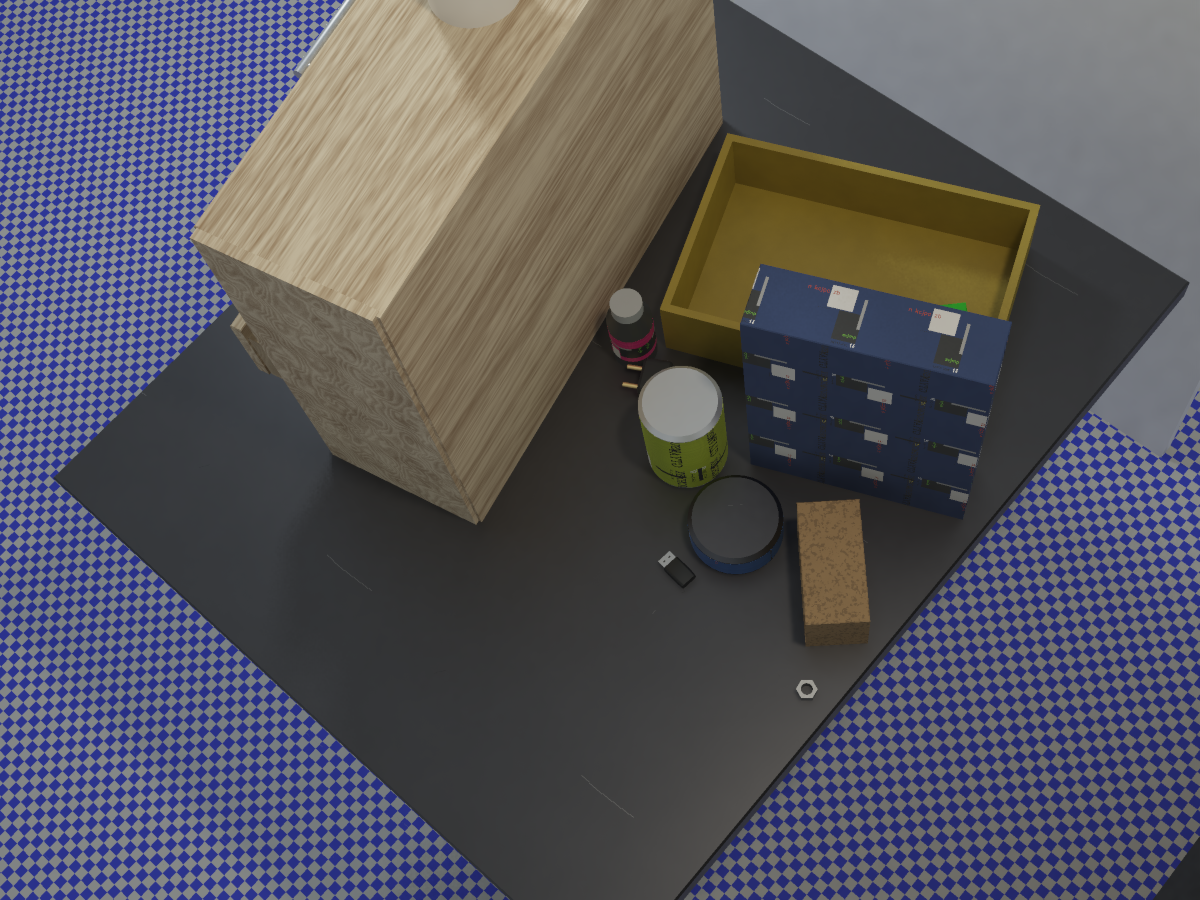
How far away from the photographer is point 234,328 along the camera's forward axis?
4.556 ft

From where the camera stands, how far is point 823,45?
80.04 inches

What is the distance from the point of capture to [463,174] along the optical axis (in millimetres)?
1179

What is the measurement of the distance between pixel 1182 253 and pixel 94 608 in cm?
154.0

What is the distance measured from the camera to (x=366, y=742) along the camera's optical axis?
1423 mm

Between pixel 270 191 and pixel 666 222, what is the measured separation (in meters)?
0.515

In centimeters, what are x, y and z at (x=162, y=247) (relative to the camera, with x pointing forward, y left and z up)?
(256.6, 69.4, 32.1)

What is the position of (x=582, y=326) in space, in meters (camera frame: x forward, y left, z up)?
(1.520, 0.016, 0.116)

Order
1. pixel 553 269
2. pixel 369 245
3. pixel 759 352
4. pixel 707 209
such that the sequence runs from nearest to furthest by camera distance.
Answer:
pixel 369 245 → pixel 759 352 → pixel 553 269 → pixel 707 209

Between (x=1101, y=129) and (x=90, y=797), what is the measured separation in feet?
5.112

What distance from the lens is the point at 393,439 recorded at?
1.382 meters

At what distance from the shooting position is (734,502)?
143.7 centimetres

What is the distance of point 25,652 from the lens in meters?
2.310

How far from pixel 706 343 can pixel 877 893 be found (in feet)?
2.896

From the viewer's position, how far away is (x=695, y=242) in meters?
1.510

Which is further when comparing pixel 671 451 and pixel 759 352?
pixel 671 451

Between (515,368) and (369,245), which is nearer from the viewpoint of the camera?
(369,245)

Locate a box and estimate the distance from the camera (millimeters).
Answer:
(833, 573), 1370 millimeters

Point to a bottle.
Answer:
(631, 328)
